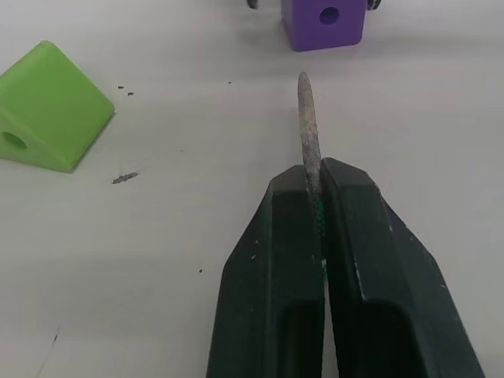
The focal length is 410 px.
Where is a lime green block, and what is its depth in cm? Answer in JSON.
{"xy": [42, 111], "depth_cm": 11.8}
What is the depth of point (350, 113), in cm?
13.8
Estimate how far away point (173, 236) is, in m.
0.109
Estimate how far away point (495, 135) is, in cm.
12.9
